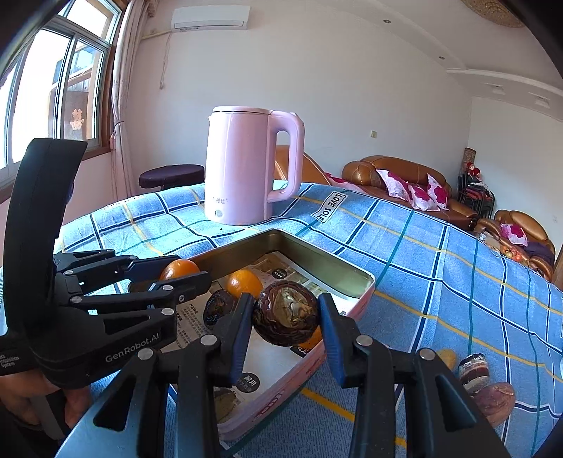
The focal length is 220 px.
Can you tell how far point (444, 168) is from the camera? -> Approx. 9.3 ft.
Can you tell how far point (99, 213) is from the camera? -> Approx. 1.0 ft.
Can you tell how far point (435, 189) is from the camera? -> Approx. 7.7 ft.
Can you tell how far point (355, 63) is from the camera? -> Approx. 6.0 ft.
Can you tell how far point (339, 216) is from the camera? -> Approx. 1.3 ft.
